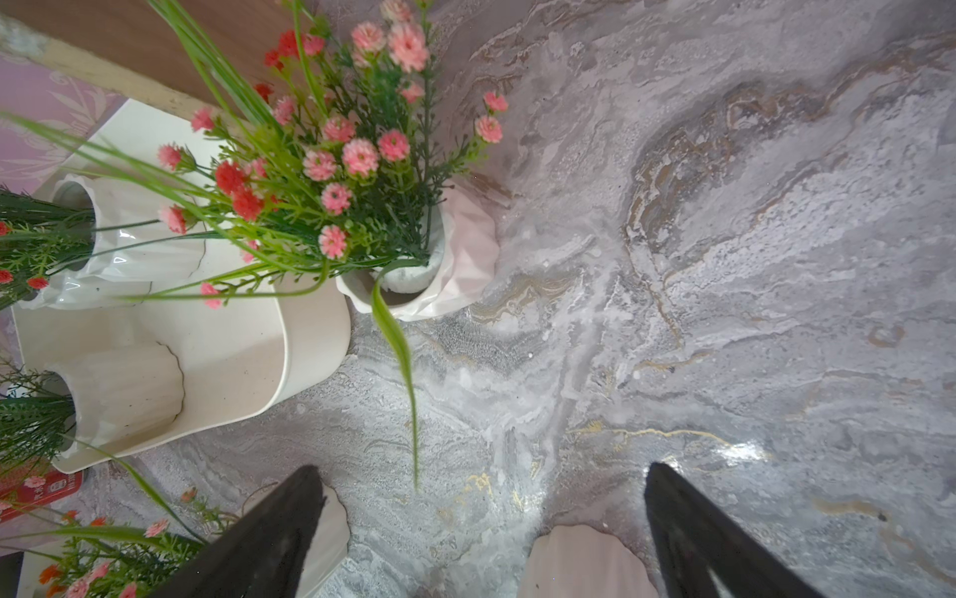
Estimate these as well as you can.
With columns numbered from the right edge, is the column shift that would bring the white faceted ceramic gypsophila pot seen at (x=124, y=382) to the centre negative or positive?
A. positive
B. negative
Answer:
B
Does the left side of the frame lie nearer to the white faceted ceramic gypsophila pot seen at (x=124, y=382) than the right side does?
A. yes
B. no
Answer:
A
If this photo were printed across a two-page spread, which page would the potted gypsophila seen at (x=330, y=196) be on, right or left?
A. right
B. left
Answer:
B
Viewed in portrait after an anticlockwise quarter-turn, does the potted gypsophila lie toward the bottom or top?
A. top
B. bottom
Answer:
B
